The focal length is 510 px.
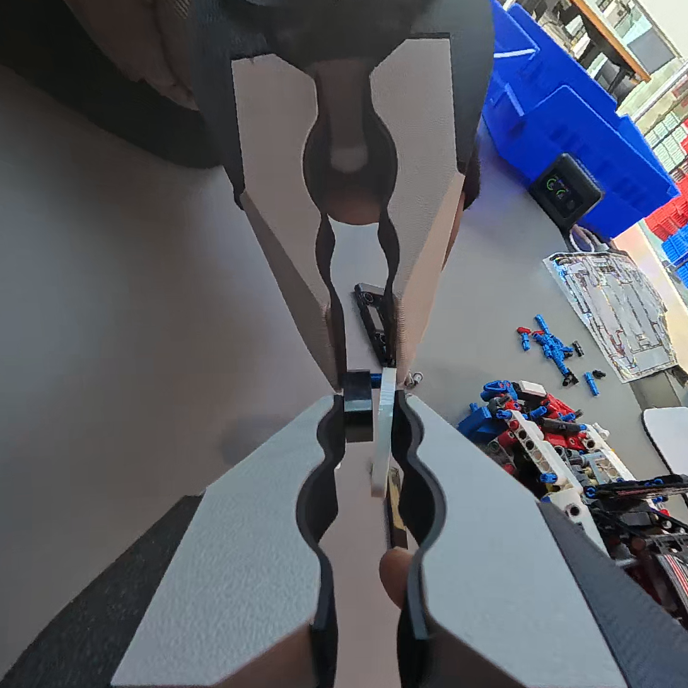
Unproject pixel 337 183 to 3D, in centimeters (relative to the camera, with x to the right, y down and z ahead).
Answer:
(-0.2, -6.2, 22.4)

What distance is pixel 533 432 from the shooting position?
28.3 cm

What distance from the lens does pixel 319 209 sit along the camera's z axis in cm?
16.2

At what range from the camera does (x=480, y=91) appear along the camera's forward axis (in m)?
0.166

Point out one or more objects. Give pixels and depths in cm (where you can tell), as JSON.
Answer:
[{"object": "black beam", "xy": [373, 315]}, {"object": "sticker sheet", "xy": [614, 312], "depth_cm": 57.4}, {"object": "white curved panel", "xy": [385, 430], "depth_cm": 13.0}]

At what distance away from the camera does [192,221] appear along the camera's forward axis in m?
0.292

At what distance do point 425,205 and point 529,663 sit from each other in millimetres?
128

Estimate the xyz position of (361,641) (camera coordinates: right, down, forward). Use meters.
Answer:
(0.007, 0.121, 0.187)

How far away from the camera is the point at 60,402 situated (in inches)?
7.47

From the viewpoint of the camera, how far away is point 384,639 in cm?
19.2

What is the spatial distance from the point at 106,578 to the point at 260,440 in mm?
151

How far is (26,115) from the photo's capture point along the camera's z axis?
0.898 feet

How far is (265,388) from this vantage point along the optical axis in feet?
0.807
